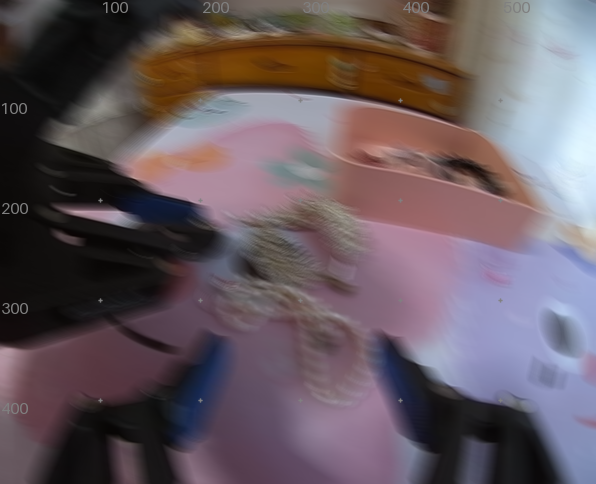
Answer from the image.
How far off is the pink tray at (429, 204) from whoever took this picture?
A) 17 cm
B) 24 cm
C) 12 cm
A) 17 cm
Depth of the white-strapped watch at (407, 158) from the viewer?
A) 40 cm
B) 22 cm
B) 22 cm
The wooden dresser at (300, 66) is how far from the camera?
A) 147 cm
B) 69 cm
B) 69 cm
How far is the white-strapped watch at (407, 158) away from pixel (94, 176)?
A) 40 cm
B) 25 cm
B) 25 cm
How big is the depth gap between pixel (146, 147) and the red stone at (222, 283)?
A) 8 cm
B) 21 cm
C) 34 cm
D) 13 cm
D) 13 cm
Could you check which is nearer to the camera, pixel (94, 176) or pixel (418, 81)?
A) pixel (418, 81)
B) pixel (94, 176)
B) pixel (94, 176)
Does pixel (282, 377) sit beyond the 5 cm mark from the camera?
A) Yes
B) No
A) Yes
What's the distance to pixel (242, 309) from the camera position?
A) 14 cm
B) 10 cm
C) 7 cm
A) 14 cm
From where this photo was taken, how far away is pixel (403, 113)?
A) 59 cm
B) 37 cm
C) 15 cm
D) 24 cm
D) 24 cm
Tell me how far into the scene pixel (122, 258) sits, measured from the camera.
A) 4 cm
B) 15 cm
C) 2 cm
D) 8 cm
D) 8 cm
